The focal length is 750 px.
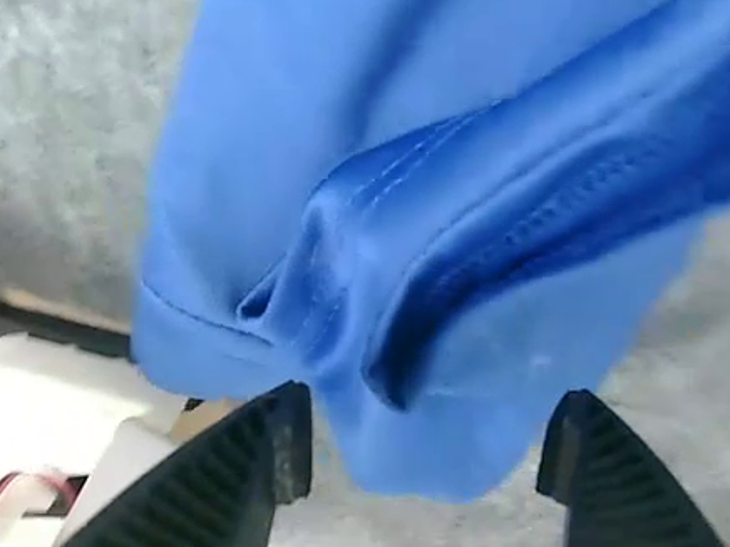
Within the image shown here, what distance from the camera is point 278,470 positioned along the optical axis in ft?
0.391

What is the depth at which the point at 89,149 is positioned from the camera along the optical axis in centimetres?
18.6

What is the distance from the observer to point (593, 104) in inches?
5.73

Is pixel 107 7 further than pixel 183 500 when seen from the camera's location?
Yes

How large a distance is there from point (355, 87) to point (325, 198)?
0.079ft

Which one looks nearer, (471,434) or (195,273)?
(195,273)

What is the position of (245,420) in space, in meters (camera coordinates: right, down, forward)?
(-0.019, 0.023, 0.119)

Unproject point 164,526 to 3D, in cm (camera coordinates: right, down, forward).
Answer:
(-2.5, 3.2, 9.5)

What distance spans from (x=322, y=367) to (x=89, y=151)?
7.8cm

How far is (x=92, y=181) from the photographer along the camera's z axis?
19.1 cm

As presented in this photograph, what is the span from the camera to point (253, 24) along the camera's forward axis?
0.142m

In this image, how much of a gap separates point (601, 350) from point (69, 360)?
0.147m

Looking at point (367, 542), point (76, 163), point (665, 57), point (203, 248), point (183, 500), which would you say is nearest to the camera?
point (183, 500)

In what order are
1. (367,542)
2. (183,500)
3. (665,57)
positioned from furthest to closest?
1. (367,542)
2. (665,57)
3. (183,500)

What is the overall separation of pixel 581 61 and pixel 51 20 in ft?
0.374

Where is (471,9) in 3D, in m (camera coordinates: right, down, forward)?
(0.020, -0.051, 0.146)

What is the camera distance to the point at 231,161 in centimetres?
15.5

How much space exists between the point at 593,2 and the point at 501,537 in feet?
0.564

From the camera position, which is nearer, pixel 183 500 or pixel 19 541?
pixel 183 500

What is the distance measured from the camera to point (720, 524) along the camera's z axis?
0.229 metres

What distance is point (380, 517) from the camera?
0.249 metres

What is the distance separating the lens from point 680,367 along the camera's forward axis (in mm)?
198
